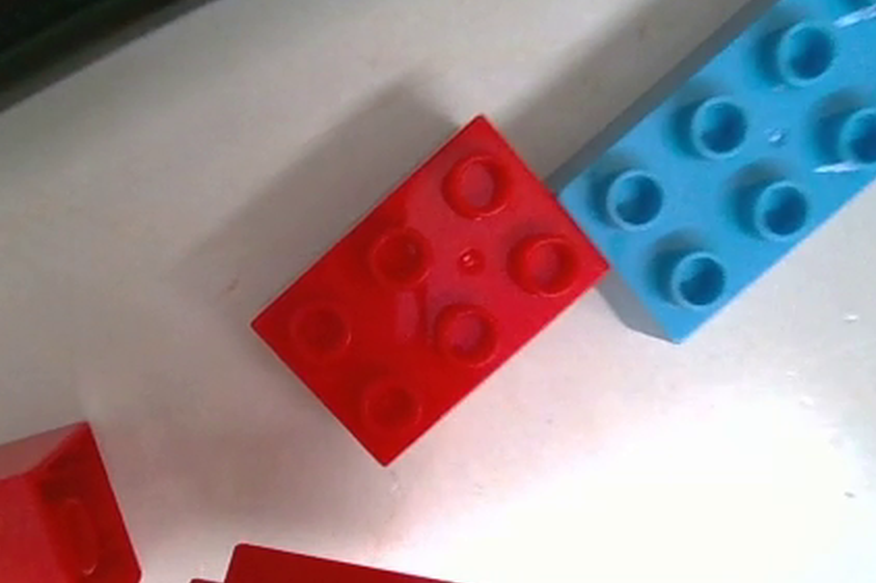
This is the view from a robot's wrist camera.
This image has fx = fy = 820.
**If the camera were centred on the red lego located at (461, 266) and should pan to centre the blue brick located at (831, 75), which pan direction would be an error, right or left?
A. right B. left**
B.

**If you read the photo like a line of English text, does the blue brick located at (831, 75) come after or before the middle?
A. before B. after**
B.

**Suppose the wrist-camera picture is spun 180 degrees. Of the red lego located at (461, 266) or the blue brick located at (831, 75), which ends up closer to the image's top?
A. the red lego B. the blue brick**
A.

